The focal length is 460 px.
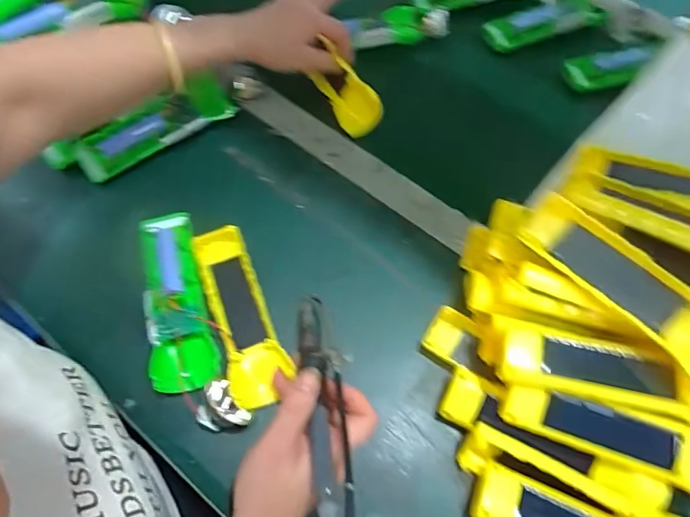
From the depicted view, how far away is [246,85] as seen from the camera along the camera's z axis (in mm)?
539

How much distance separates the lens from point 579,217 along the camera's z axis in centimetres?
34.2

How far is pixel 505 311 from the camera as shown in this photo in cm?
37.0

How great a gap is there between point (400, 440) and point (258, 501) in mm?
134

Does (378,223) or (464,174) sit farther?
(464,174)

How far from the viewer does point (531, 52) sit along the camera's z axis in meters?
0.605

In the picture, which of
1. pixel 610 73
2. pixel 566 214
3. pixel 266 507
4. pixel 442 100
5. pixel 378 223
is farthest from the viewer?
pixel 442 100

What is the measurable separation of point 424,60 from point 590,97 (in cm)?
21.8

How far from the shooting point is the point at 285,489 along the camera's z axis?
0.985 feet

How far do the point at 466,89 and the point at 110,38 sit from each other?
0.445m

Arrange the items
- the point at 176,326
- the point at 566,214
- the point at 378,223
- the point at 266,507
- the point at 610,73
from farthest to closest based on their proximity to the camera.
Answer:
the point at 610,73 → the point at 378,223 → the point at 176,326 → the point at 566,214 → the point at 266,507

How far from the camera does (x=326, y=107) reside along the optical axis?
0.532m

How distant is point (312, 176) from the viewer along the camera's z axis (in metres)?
0.493

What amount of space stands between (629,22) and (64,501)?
0.801 m

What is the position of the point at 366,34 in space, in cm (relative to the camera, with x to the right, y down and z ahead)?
(2.7, -27.4, 56.8)

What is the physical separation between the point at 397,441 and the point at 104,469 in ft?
0.722

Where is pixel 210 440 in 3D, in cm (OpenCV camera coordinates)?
(-11.0, 14.9, 38.0)

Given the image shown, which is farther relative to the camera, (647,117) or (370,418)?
(647,117)

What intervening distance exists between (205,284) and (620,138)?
0.406 m

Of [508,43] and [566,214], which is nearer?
[566,214]

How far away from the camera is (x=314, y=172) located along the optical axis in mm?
496

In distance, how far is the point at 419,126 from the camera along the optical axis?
700mm

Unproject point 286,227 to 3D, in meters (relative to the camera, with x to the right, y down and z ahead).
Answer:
(-0.059, -0.031, 0.467)
